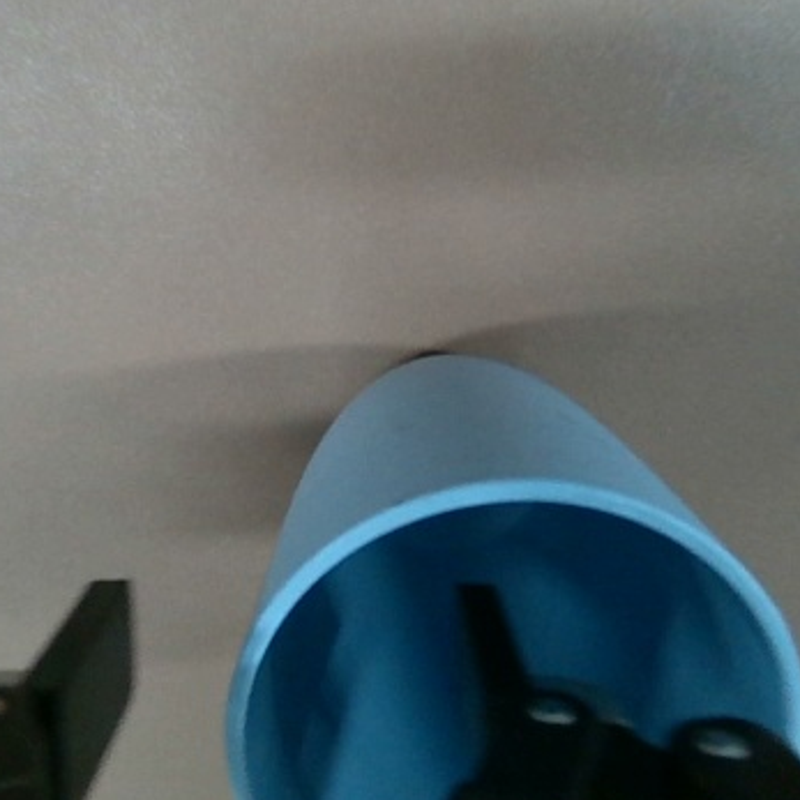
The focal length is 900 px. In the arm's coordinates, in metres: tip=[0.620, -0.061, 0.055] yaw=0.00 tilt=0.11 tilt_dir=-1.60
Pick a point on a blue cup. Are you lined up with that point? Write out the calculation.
Blue cup: at (459, 473)
Spot straight below the gripper: (290, 661)
Offset right in the picture ≈ 0.027 m
Offset up in the picture ≈ 0.049 m
Picture right, in the arm's axes = (cos(yaw), sin(yaw)) = (cos(0.00), sin(0.00)) = (1.000, 0.000)
Picture up, in the arm's axes = (-sin(yaw), cos(yaw)) = (0.000, 1.000)
Move = offset right * picture right + offset up * picture up = 0.027 * (1.000, 0.000) + 0.049 * (0.000, 1.000) = (0.027, 0.049) m
New position = tip + move = (0.620, -0.061) + (0.027, 0.049) = (0.647, -0.012) m
Distance to move = sqrt(0.027^2 + 0.049^2) = 0.056 m
Lined up (within 0.02 m)? 0.056 >= 0.02, so no
